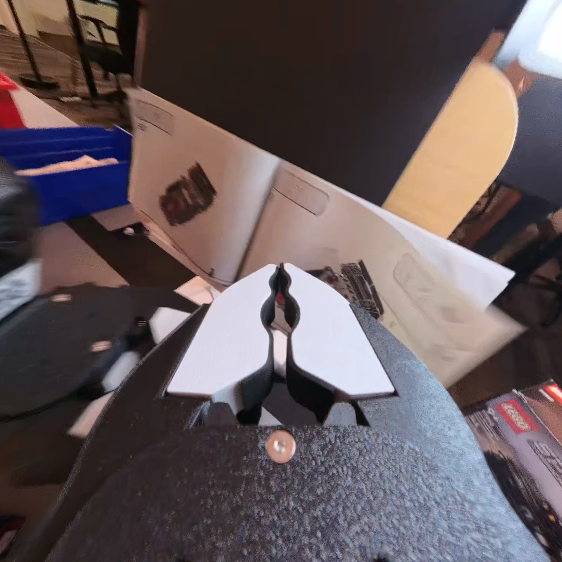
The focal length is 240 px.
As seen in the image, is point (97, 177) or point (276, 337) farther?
point (97, 177)

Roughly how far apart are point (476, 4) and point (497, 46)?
0.082 ft

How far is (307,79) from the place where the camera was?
0.171 metres

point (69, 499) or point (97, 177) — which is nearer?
point (69, 499)

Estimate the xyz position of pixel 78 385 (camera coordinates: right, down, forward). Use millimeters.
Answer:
(-92, 48, 107)

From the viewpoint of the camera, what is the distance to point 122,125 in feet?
8.894

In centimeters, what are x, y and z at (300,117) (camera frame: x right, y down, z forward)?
(1.5, -12.4, 17.9)

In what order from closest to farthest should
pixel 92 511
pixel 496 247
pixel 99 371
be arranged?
pixel 92 511, pixel 99 371, pixel 496 247

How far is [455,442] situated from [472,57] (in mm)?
195

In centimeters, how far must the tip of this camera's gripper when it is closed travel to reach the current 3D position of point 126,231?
49.2

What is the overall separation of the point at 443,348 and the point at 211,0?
0.326m

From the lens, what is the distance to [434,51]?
139mm

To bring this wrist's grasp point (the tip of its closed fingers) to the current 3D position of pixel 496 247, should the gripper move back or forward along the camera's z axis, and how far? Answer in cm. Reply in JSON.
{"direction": "forward", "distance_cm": 12.8}

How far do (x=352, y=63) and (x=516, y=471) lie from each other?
434 millimetres

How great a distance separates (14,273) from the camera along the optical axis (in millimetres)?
101

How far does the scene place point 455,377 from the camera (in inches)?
6.62

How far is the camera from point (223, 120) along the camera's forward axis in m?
0.207

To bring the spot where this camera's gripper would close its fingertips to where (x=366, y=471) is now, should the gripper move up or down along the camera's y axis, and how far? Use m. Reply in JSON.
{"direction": "down", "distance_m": 0.045}

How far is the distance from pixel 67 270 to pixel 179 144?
0.346m

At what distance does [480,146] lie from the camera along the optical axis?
0.468 ft

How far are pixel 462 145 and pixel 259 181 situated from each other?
13.8cm

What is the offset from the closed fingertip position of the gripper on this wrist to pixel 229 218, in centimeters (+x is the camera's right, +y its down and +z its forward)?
(-4.4, -4.6, 6.0)

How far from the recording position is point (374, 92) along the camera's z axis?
0.512 ft

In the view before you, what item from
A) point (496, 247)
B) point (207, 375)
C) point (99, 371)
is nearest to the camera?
point (207, 375)

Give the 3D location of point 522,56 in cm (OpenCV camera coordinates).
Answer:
(18.6, -17.3, 18.2)

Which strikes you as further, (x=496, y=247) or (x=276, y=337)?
(x=496, y=247)

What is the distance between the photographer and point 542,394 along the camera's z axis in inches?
10.02
